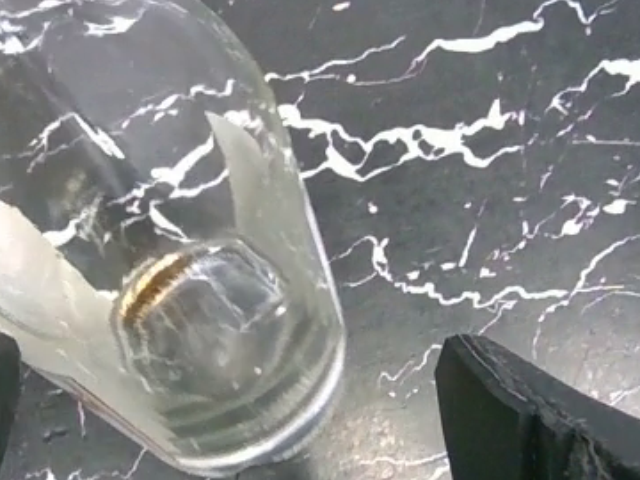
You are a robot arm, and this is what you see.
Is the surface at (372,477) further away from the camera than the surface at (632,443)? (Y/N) Y
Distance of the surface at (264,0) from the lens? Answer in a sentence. The surface at (264,0) sits 349 mm from the camera.
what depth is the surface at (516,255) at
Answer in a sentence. Judging by eye, the surface at (516,255) is 318 mm from the camera.
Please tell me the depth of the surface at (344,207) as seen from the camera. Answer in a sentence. The distance between the lens and the surface at (344,207) is 319 mm.
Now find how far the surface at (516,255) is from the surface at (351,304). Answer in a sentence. The real-world distance between the surface at (351,304) and the surface at (516,255) is approximately 71 mm.
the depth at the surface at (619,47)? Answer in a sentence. The distance from the camera to the surface at (619,47) is 354 mm.
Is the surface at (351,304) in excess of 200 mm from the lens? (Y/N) Y
